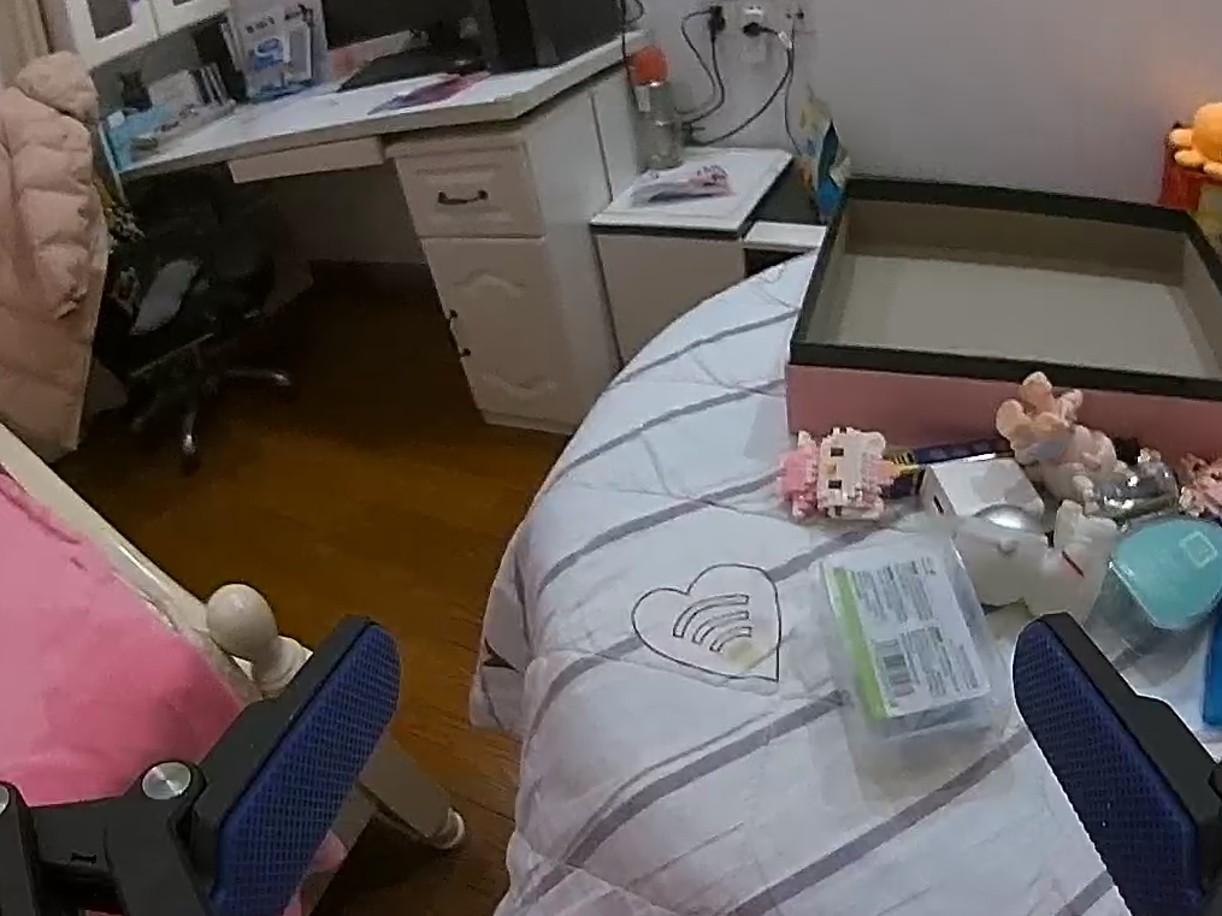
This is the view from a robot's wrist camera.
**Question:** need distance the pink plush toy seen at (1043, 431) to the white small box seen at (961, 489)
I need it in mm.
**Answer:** 47

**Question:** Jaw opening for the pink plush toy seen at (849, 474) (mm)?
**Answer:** 57

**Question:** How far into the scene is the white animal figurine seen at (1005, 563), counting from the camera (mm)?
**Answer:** 279

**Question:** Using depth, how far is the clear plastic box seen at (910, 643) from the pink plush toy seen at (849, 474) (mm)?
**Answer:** 103

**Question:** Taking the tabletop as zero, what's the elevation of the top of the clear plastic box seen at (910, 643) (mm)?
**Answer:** 31

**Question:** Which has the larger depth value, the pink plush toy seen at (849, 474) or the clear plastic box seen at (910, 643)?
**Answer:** pink plush toy

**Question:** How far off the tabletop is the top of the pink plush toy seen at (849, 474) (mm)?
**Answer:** 28

